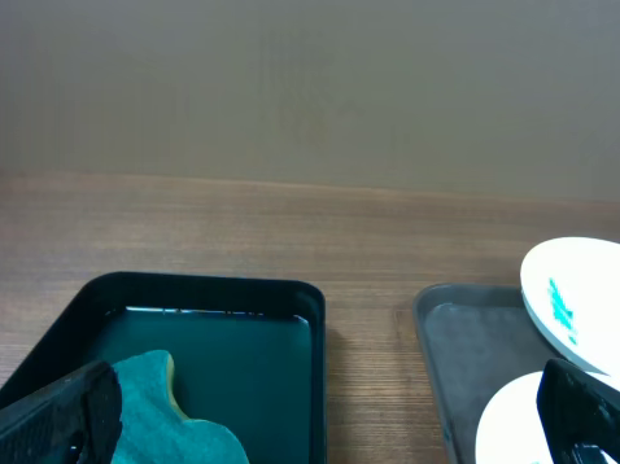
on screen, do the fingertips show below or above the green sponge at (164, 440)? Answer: Above.
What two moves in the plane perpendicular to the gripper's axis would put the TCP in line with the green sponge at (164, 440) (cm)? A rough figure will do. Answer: 9 centimetres left, 13 centimetres down.
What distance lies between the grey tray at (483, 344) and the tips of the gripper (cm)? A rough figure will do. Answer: About 29 centimetres.
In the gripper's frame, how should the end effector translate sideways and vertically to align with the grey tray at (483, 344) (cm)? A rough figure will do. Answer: 13 centimetres right, 17 centimetres down.
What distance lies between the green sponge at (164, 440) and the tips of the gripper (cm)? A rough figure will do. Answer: About 18 centimetres.
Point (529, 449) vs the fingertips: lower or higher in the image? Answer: Lower.
